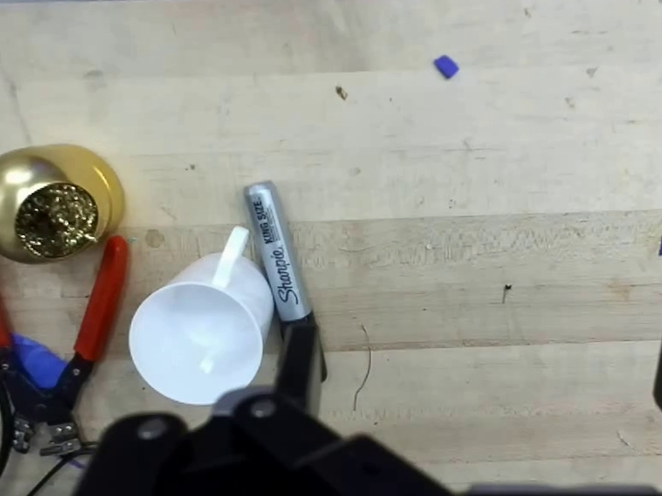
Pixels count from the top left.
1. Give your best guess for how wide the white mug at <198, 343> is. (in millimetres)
90 millimetres
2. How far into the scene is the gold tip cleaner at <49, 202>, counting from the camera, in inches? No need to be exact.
14 inches
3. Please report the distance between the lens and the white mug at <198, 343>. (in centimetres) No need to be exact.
34 centimetres
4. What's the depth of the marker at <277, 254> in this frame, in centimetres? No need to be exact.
39 centimetres
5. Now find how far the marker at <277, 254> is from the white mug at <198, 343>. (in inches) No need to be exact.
3 inches
